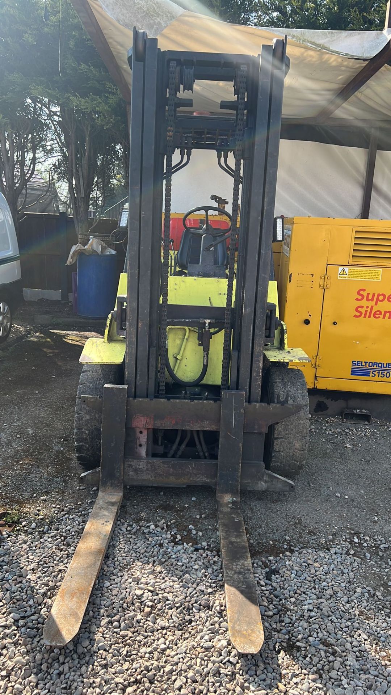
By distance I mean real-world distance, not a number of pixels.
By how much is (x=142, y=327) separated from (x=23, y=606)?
1793 millimetres

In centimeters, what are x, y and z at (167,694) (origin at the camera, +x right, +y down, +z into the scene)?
(-12, 147, 218)

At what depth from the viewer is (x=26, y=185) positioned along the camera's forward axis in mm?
12945

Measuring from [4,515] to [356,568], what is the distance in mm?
2322

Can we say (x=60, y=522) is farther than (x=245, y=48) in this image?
No

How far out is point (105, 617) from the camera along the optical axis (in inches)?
101

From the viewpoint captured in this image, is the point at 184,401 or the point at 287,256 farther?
the point at 287,256

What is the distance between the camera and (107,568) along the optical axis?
9.65ft

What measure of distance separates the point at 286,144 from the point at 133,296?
6351 millimetres

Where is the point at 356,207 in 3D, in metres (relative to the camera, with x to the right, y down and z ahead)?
(2.78, -2.41, 8.91)

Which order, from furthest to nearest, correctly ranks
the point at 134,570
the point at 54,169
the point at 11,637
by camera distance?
the point at 54,169 → the point at 134,570 → the point at 11,637

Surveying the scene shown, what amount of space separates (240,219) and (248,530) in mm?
2219

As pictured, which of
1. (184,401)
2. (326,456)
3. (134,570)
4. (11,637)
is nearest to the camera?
(11,637)

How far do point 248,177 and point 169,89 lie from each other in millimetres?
808

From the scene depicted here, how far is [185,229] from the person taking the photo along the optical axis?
14.8 ft

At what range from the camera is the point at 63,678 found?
223 centimetres

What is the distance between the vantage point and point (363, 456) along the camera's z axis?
488 centimetres

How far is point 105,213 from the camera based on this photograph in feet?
63.2

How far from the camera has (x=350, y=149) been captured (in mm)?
8711

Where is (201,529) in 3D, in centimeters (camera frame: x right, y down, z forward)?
(4, 120, 341)

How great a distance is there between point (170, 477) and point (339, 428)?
101 inches

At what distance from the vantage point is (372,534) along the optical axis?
11.8 feet
